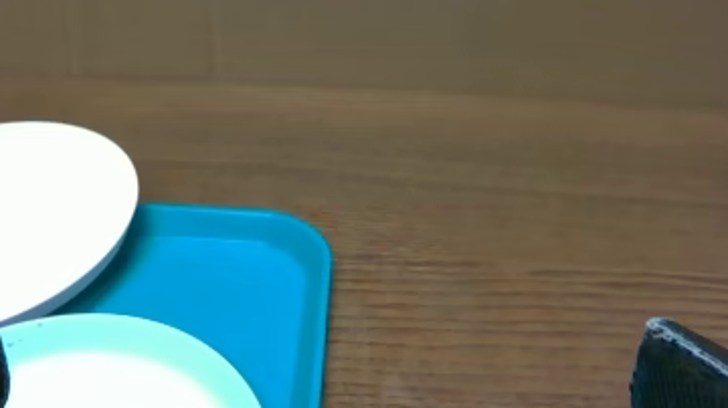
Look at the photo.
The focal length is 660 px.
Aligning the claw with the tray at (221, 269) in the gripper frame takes 5.7 centimeters to the left and 17.4 centimeters down.
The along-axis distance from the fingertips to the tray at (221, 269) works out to 24.1 centimeters.
